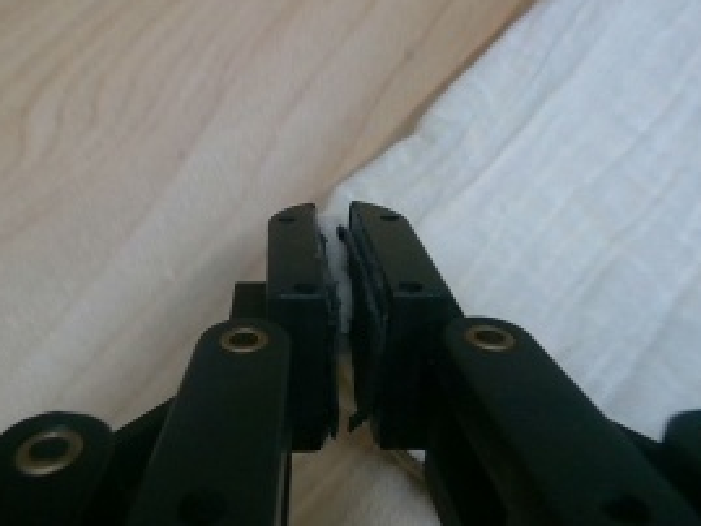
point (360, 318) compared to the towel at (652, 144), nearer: point (360, 318)
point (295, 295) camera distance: 0.081 meters
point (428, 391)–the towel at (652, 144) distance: 0.100 meters
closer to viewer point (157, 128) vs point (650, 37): point (157, 128)
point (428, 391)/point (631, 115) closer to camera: point (428, 391)
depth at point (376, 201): 0.122 meters
